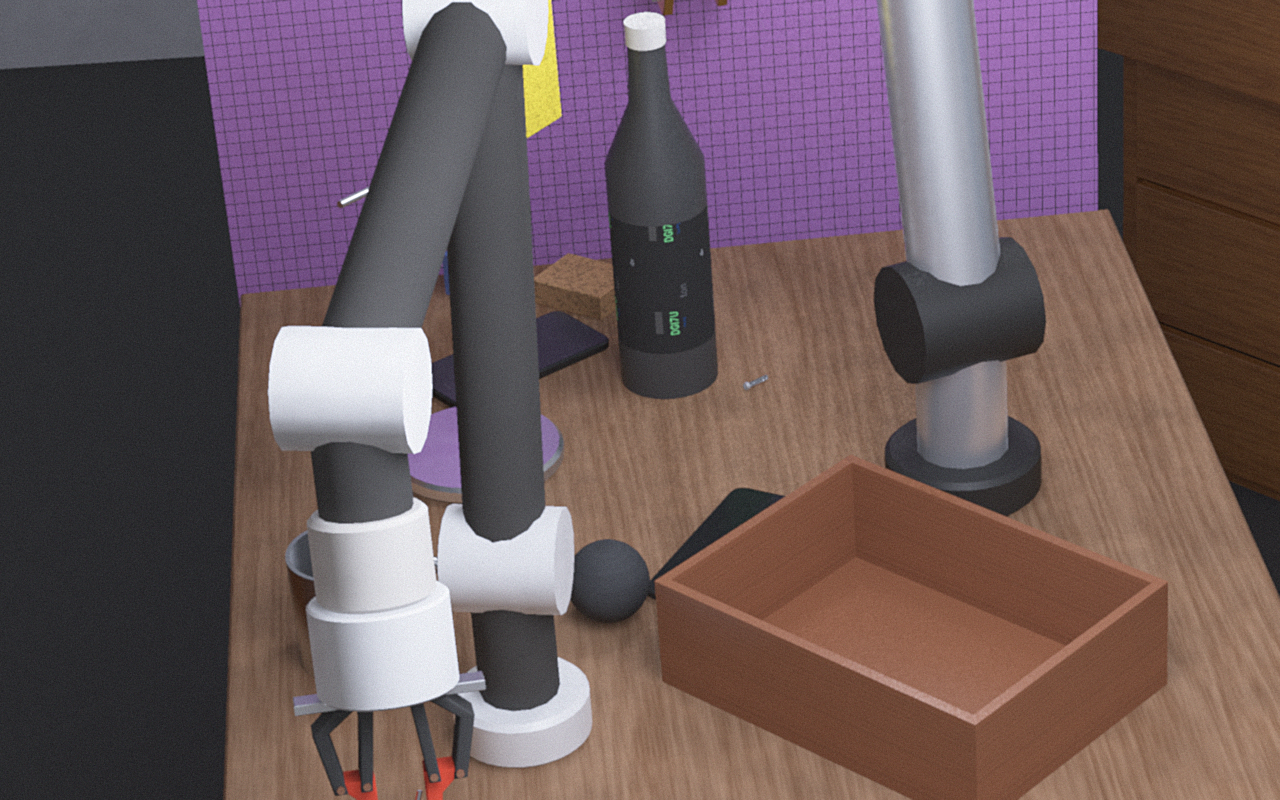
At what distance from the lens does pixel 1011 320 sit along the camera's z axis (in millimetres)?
2477

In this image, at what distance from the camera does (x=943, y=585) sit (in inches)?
96.48

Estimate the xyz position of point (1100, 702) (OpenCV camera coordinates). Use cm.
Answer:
(29.9, 19.6, 228.9)

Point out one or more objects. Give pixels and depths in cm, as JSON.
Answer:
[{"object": "bin", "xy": [917, 625], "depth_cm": 242.2}, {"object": "box", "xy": [577, 286], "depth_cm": 284.4}]

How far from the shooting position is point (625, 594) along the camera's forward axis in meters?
2.423

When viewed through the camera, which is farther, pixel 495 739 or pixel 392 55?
pixel 392 55

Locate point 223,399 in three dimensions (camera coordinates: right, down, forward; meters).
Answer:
(-0.482, -0.001, 4.080)

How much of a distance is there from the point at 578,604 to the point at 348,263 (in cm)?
50.4

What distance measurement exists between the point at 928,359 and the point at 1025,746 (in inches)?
13.40

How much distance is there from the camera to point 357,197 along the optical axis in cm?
245.5

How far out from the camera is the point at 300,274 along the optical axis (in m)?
3.030

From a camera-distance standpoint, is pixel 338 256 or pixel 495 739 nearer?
pixel 495 739

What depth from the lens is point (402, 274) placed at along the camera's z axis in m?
1.985

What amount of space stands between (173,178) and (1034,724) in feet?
8.398

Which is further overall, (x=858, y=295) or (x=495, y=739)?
(x=858, y=295)

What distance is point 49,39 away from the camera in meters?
4.915

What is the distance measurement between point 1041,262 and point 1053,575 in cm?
55.6

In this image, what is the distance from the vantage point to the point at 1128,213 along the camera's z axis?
12.227 feet
